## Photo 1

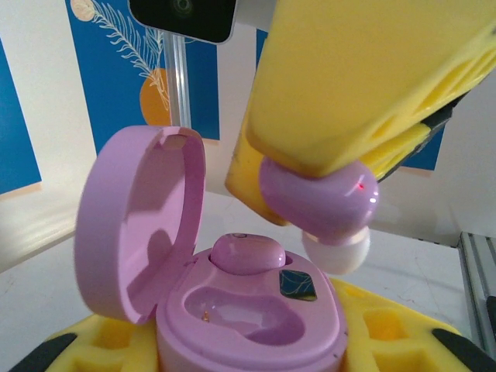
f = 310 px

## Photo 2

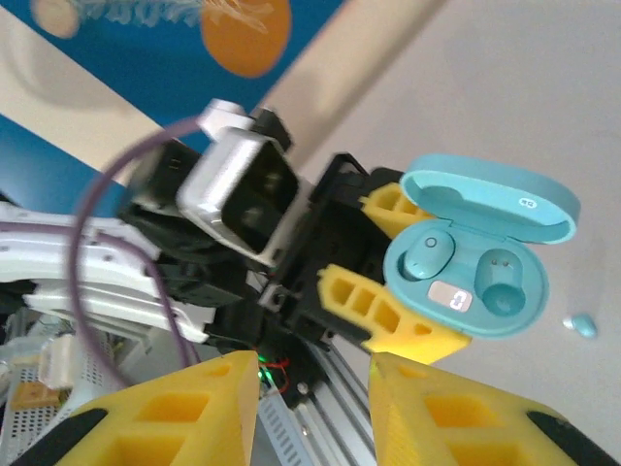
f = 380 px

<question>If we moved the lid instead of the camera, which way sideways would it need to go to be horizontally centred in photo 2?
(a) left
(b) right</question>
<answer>(a)</answer>
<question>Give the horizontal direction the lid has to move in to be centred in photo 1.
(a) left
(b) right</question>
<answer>(b)</answer>
